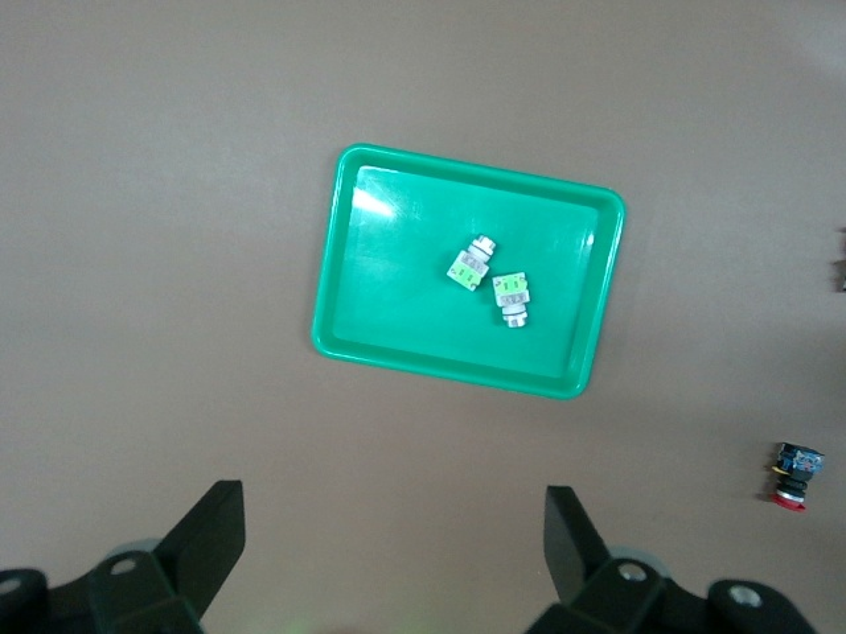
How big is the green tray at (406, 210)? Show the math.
Real span ≈ 33.7 cm
Opposite edges: (325, 246), (606, 297)
Span in pixels = √((606 - 325)² + (297 - 246)²) = 286 px
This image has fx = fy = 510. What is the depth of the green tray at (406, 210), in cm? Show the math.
Distance from the camera = focal length · real span / span in pixels = 510 · 33.7 / 286 = 60.1 cm
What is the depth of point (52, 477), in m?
0.666
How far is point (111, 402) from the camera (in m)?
0.651
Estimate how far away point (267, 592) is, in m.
0.690
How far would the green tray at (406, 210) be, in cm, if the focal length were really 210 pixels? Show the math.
Distance from the camera = focal length · real span / span in pixels = 210 · 33.7 / 286 = 24.7 cm
